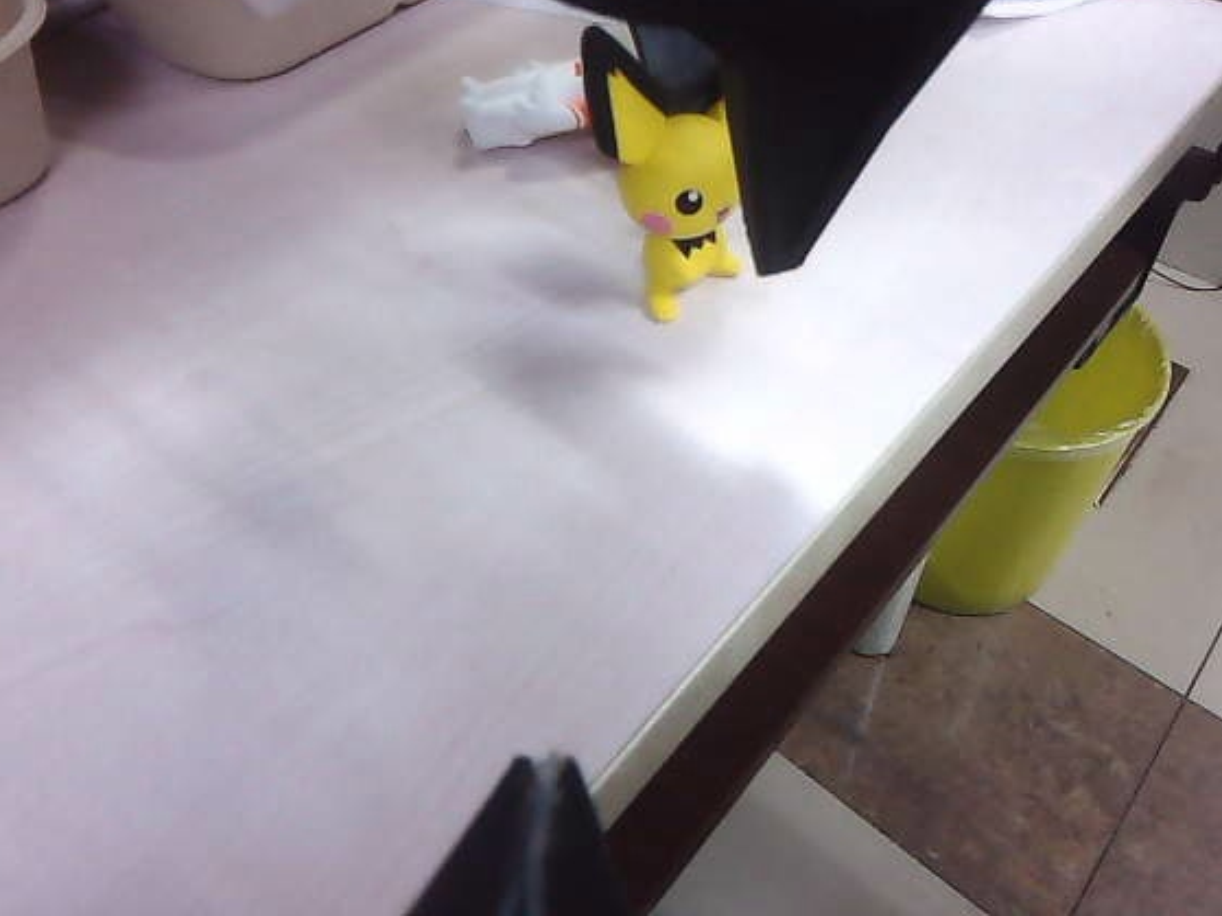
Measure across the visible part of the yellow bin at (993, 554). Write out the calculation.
Actual size: about 32.9 cm
Edges: (950, 610), (1159, 338)
Apparent size = sqrt((1159 - 950)^2 + (610 - 338)^2) = 343 px
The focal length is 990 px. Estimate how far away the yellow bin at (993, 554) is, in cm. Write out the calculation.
Depth = focal length * actual size / apparent size = 990 * 32.9 / 343 = 95.0 cm
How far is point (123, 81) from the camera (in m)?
0.340
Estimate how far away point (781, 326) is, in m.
0.255
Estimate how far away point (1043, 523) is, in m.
0.868
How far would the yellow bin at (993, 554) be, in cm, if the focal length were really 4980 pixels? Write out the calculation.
Depth = focal length * actual size / apparent size = 4980 * 32.9 / 343 = 477.7 cm
